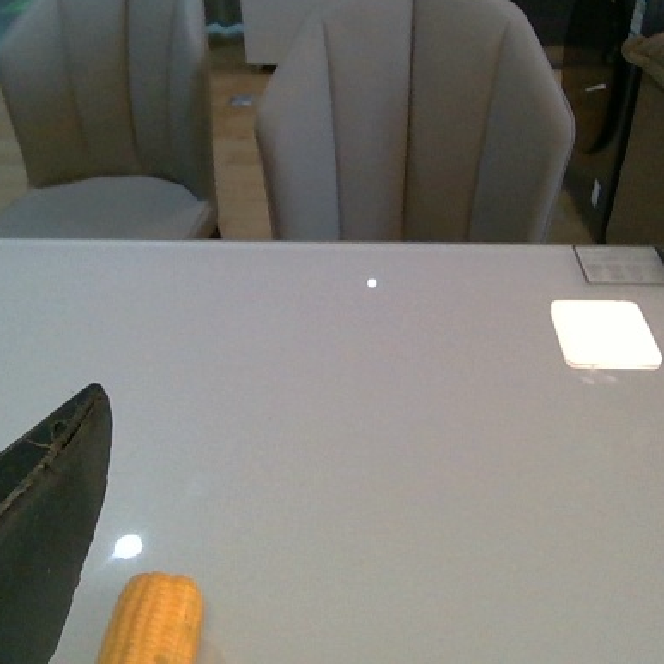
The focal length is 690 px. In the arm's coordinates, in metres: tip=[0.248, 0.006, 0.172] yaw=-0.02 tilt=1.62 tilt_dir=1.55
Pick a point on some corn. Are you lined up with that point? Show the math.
Corn: at (153, 628)
Going straight down, the gripper lands: below the picture
Error right in the picture ≈ -0.117 m
Error up in the picture ≈ 0.158 m
Picture right, in the arm's axes = (cos(yaw), sin(yaw)) = (cos(-0.02), sin(-0.02)) = (1.000, -0.020)
Picture up, in the arm's axes = (-sin(yaw), cos(yaw)) = (0.020, 1.000)
Move = error right × picture right + error up × picture up = -0.117 × (1.000, -0.020) + 0.158 × (0.020, 1.000) = (-0.114, 0.160) m
Goal = tip + move = (0.248, 0.006) + (-0.114, 0.160) = (0.134, 0.166) m
Distance to move = √((-0.114)² + 0.160²) = 0.196 m
Lined up (within 0.02 m)? 0.196 ≥ 0.02, so no
